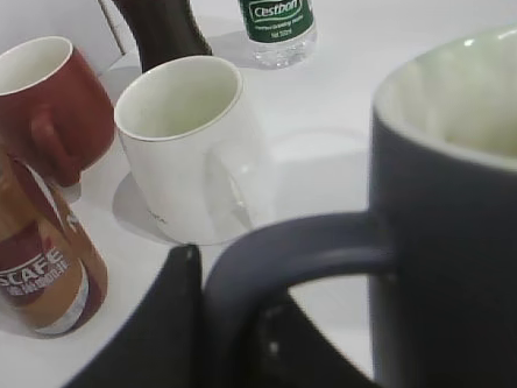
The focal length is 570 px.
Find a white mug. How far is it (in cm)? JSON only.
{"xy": [191, 134], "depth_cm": 31.3}
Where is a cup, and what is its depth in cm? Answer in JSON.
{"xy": [45, 101], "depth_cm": 41.4}
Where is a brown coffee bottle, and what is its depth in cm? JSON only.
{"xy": [22, 235], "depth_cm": 29.5}
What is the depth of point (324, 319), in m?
0.296
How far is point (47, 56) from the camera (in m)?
0.465
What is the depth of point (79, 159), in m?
0.447
